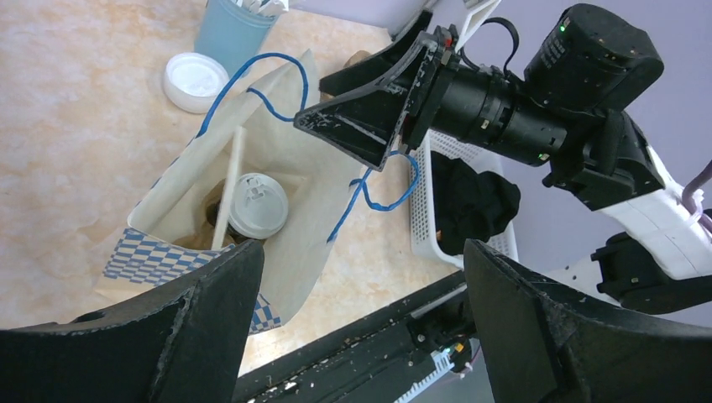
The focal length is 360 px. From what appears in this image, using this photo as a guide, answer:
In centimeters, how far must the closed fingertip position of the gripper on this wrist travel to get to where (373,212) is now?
60.5

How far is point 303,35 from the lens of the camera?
83.5 cm

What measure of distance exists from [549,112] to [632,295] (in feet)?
1.011

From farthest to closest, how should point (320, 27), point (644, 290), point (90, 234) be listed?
point (320, 27) > point (90, 234) > point (644, 290)

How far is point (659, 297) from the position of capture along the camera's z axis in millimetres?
413

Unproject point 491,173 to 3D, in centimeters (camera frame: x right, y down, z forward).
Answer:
(28.5, -6.2, 79.6)

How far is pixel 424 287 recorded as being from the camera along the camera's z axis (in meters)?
0.757

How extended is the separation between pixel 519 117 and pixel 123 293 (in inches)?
19.43

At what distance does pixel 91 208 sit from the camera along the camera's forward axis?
1.547ft

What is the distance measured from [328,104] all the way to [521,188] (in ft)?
2.514

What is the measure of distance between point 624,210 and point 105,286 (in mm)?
581

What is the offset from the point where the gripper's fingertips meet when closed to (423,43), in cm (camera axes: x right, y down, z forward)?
(3.8, -11.8, 7.5)

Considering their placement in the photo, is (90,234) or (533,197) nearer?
(90,234)

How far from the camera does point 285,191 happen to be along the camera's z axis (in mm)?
562

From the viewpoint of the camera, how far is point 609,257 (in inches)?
18.48

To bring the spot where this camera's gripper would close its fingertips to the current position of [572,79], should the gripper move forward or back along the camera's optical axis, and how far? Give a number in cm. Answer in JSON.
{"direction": "forward", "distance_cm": 8.6}

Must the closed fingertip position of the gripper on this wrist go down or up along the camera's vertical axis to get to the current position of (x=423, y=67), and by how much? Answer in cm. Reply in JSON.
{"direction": "up", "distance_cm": 10.5}

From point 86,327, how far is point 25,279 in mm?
490

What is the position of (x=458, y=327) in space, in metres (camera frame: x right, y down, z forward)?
(0.181, 0.235, 0.677)

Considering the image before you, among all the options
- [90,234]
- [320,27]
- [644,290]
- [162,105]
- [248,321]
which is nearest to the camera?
[248,321]

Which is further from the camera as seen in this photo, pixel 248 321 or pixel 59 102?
pixel 59 102

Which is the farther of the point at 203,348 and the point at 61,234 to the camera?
the point at 61,234

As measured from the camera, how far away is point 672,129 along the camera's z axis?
25.79 inches

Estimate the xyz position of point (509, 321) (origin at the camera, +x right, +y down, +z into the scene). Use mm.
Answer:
(42, 34, 102)

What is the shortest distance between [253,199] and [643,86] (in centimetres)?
41.8

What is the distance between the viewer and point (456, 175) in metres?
0.771

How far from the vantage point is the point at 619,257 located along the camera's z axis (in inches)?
17.96
